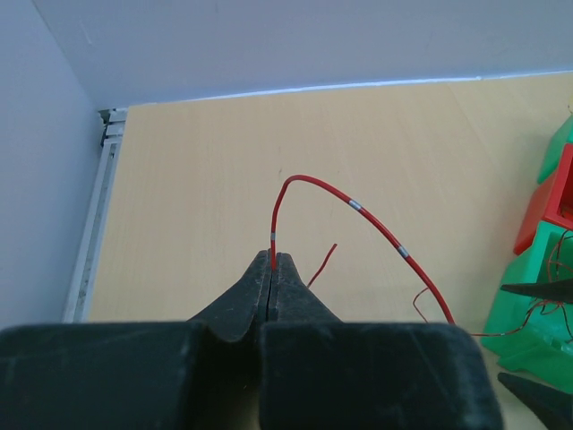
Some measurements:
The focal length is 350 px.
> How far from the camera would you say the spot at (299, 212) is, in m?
0.425 metres
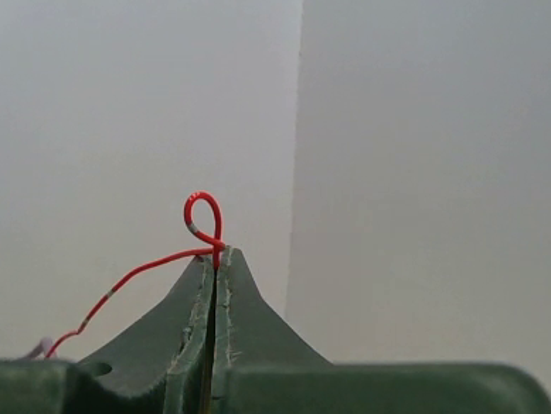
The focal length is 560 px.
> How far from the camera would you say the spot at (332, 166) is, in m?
0.792 metres
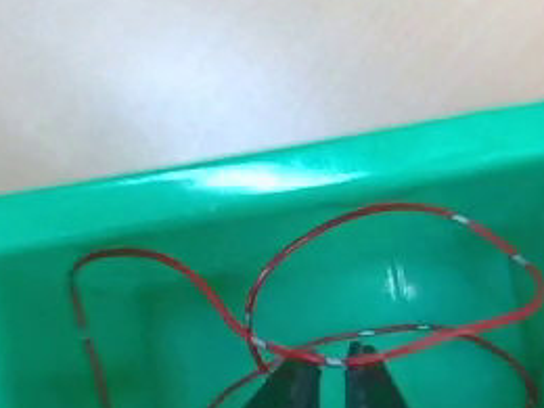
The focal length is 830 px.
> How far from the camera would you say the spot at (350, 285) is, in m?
0.212 metres
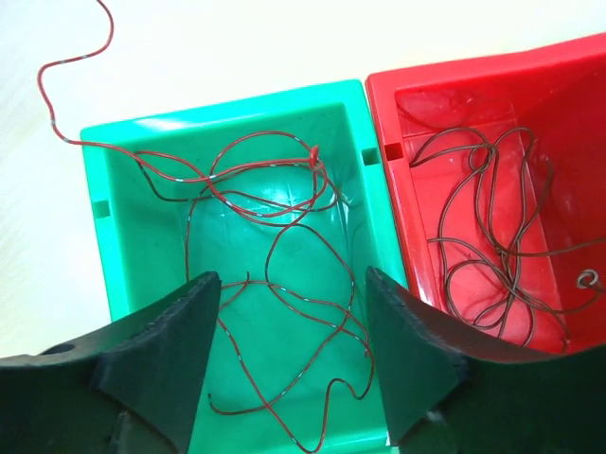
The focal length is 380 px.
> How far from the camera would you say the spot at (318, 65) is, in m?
0.235 metres
